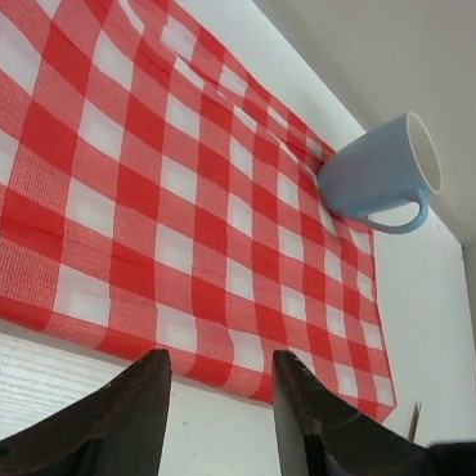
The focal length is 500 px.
To tow the cloth at [130, 209] further from the centre of the photo, which side of it should the rope be tied to, right or left?
left

Which half of the frame is the worse place to drop a tool that must not touch the mug, right or left?
right

